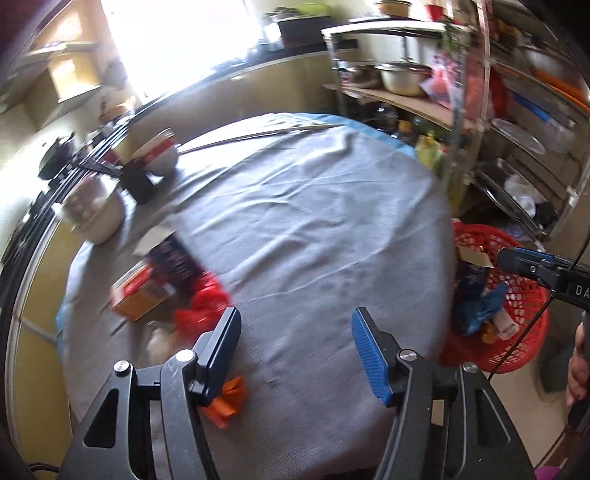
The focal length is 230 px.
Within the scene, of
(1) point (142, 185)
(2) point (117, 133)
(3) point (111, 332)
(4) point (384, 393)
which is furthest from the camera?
(2) point (117, 133)

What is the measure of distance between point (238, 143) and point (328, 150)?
0.251 m

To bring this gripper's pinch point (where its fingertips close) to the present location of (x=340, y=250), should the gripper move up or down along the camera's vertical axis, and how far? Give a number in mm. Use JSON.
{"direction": "up", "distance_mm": 39}

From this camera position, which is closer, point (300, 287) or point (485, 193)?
point (300, 287)

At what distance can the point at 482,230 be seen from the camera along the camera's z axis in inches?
11.23

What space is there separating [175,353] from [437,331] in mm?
254

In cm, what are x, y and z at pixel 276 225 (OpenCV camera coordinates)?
(-2.4, -3.8, 30.5)

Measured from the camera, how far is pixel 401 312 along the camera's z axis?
0.198 metres

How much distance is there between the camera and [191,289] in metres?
0.237

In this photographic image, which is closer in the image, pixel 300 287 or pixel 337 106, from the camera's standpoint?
pixel 300 287

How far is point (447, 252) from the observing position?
221mm

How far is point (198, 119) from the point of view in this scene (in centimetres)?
123.1

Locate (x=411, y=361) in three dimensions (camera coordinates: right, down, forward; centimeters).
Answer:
(4.1, 3.8, 6.6)

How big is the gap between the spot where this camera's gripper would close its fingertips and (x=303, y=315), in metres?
0.095

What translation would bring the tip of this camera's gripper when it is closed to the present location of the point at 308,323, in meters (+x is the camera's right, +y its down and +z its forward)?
(0.014, 0.033, 0.085)

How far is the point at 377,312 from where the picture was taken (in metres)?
0.205

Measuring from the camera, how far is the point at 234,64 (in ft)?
3.814

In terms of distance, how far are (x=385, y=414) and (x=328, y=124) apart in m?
0.540

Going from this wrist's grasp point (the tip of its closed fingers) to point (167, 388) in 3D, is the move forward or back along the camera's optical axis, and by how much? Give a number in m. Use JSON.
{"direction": "back", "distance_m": 0.076}

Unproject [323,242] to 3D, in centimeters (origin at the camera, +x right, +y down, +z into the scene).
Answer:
(3.4, -1.3, 27.0)

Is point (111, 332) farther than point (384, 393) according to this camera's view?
Yes

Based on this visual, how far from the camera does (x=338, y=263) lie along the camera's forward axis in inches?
9.79

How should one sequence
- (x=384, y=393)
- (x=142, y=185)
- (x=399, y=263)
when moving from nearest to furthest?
(x=384, y=393) < (x=399, y=263) < (x=142, y=185)

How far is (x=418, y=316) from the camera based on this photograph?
0.191m

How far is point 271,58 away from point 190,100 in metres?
0.611

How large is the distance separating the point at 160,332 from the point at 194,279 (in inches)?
2.88

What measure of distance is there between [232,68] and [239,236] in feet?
4.706
